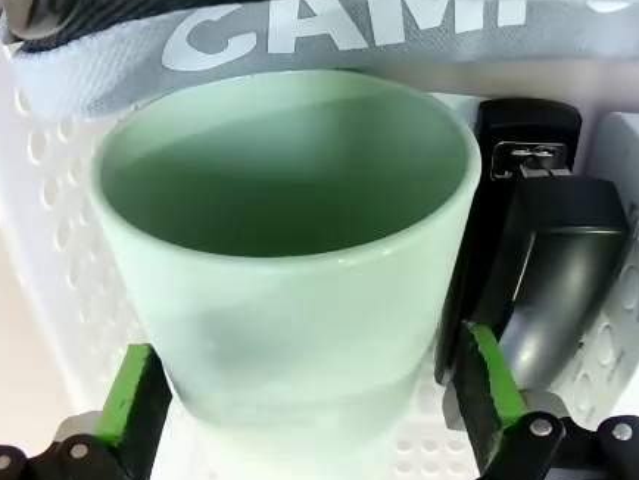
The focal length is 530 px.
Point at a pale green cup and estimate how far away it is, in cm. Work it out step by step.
Pixel: (283, 211)
Edge pixels: (209, 441), (314, 72)
Size in pixels = √((314 − 209)² + (441 − 72)²) = 384 px
Physical size ≈ 9.7 cm
Distance from the camera = focal length × physical size / size in pixels = 530 × 9.7 / 384 = 13.4 cm
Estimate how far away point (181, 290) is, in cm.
9.0
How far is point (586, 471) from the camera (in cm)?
8.7
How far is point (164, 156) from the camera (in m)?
0.124
